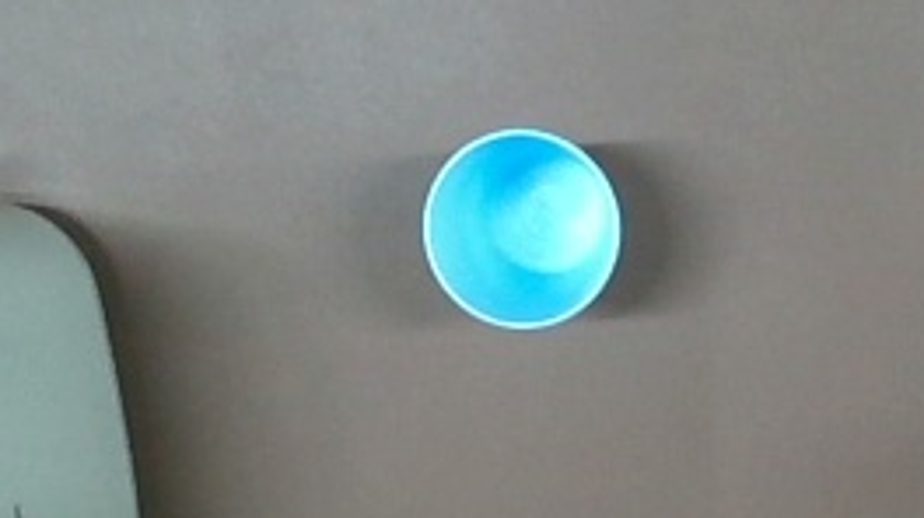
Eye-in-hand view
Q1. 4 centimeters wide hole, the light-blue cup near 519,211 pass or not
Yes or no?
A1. No.

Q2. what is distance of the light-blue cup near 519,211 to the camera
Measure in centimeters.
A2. 59.6

